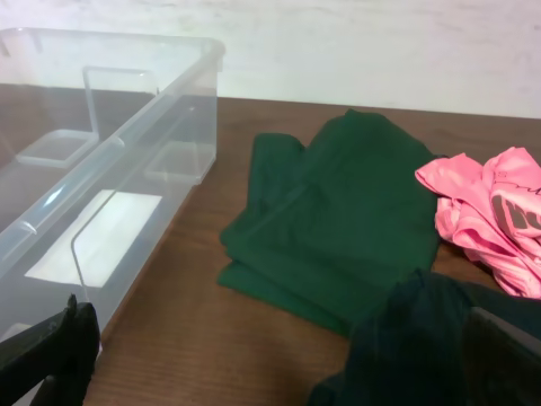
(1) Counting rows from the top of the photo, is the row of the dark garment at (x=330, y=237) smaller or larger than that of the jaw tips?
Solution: smaller
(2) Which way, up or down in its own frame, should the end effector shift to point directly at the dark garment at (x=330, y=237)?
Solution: down
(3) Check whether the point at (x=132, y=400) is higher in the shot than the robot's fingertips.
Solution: no
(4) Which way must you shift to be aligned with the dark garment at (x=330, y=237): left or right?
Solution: right
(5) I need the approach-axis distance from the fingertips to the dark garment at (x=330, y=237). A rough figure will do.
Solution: approx. 20 cm
